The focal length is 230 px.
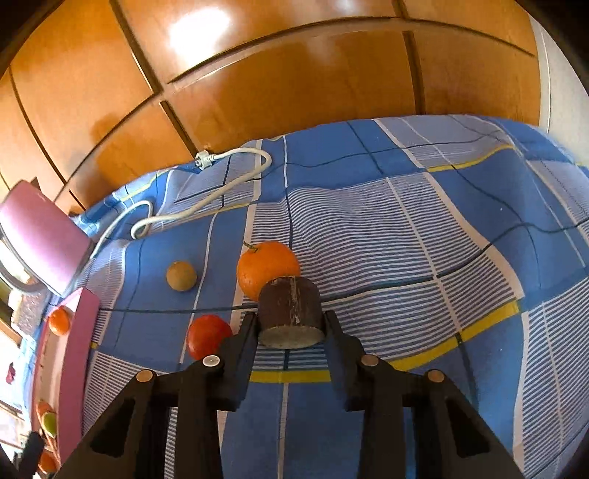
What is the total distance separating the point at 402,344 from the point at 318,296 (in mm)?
52

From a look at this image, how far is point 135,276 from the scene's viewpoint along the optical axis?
20.9 centimetres

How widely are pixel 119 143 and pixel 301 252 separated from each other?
42.0cm

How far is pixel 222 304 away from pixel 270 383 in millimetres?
69

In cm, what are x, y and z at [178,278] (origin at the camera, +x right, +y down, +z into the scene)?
(-9.0, 1.8, 16.8)

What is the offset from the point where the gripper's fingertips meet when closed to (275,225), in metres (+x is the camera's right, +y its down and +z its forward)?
(-0.013, -0.062, 0.057)

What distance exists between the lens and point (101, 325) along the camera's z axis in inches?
7.15

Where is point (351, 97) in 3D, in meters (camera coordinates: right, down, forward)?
(0.093, -0.240, 0.269)

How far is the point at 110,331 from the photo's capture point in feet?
0.564

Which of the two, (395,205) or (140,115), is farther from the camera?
(140,115)

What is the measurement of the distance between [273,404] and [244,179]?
8.82 inches

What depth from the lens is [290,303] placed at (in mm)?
104

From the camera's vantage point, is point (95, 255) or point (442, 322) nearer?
point (442, 322)

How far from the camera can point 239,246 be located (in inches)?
7.30

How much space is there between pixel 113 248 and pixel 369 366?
320mm

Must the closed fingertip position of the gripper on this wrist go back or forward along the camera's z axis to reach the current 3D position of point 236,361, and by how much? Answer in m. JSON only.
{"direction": "back", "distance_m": 0.049}

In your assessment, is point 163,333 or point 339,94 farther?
point 339,94

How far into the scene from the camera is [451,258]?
119 mm

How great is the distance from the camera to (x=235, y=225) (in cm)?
20.2

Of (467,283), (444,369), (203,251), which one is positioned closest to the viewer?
(444,369)

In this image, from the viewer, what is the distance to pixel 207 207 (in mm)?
232

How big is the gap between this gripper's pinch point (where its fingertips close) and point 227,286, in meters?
0.061

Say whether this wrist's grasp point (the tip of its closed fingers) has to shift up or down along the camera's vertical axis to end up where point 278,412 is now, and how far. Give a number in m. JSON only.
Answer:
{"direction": "down", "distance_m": 0.044}

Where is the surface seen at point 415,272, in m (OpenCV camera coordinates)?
(0.077, 0.009, 0.123)

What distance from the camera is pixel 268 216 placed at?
0.644 ft

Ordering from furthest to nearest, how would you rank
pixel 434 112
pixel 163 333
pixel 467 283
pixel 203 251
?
pixel 434 112
pixel 203 251
pixel 163 333
pixel 467 283

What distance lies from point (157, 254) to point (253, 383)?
0.172 metres
